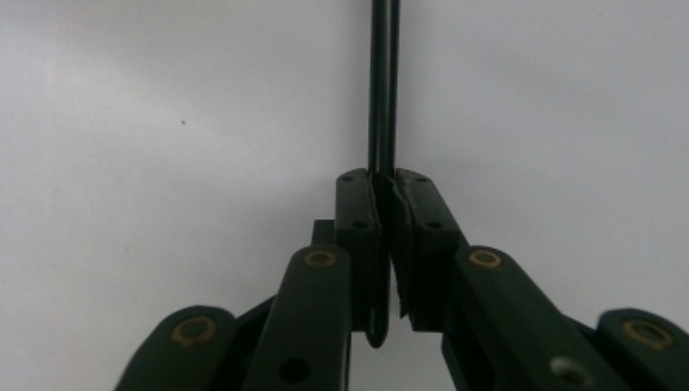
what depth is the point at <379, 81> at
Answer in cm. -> 8.1 centimetres
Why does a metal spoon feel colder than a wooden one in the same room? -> Metal conducts heat away from your hand faster than wood does.
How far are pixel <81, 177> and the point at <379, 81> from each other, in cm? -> 10.2 centimetres
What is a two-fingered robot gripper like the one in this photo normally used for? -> It is used to grasp, hold and move objects.
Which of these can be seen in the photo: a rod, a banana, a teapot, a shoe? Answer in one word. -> Rod
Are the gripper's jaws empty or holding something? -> Holding something
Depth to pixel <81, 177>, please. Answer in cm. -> 12.0 centimetres
